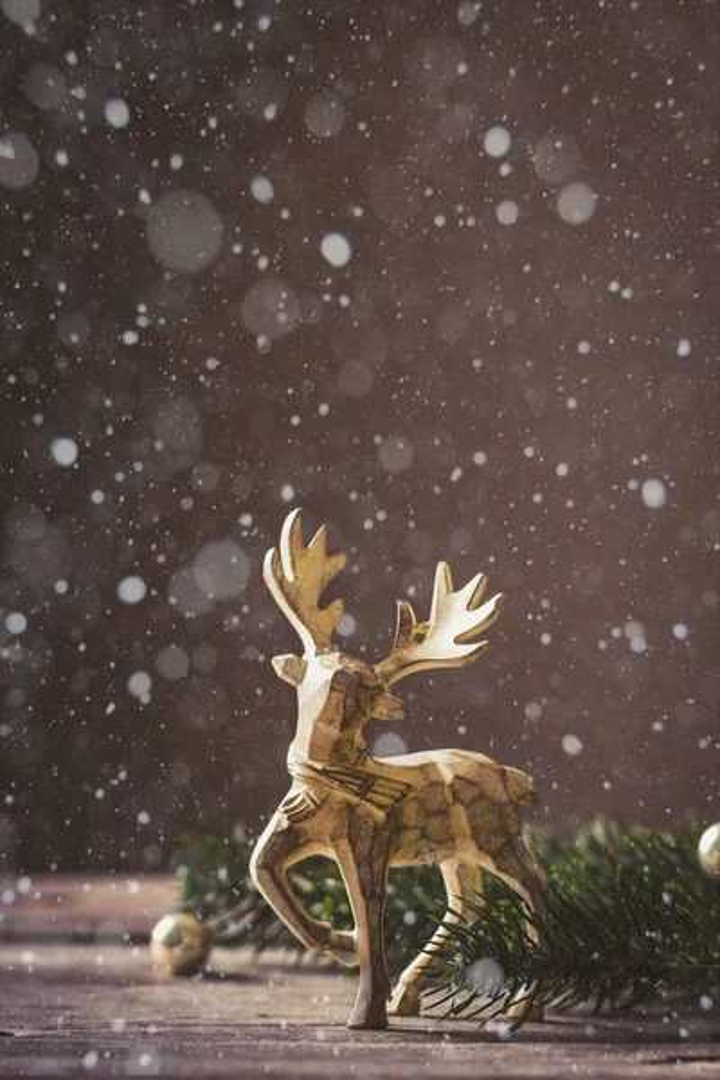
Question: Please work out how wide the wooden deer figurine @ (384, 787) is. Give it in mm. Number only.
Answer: 82

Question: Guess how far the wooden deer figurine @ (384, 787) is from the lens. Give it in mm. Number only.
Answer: 723

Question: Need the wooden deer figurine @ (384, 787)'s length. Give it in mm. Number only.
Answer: 175

